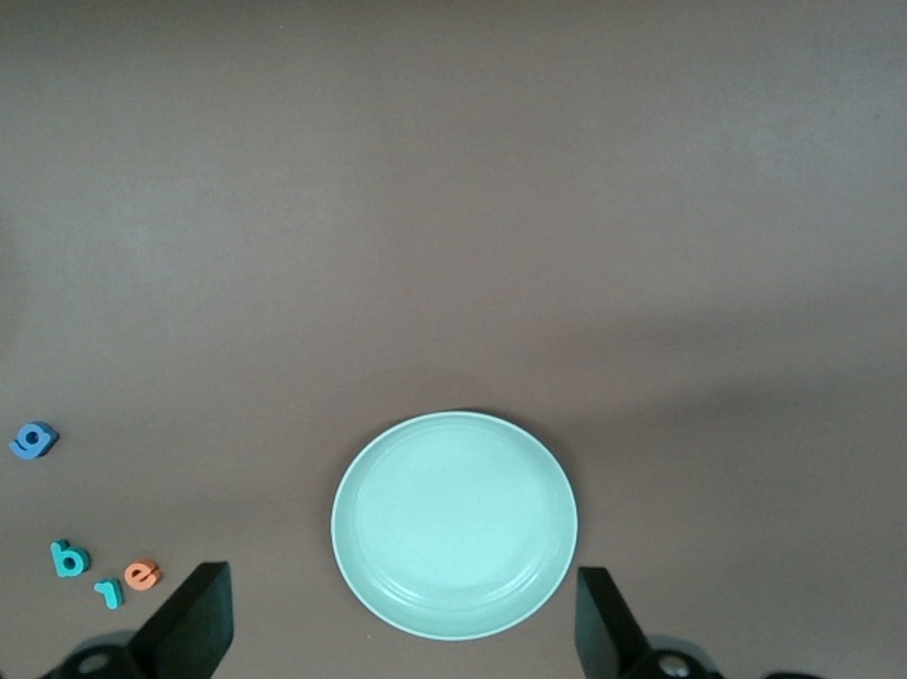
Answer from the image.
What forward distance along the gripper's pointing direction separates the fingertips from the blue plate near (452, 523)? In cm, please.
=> 31.9 cm
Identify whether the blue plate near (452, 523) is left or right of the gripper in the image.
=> Right
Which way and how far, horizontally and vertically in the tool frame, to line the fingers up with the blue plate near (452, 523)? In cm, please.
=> 1.8 cm right; 11.0 cm down
